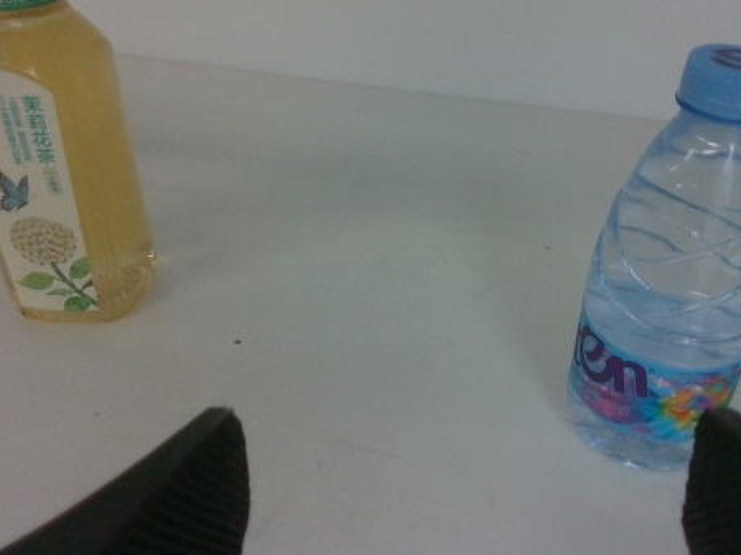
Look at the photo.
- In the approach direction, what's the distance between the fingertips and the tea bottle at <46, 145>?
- about 19.8 centimetres
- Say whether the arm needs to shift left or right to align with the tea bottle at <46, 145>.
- left
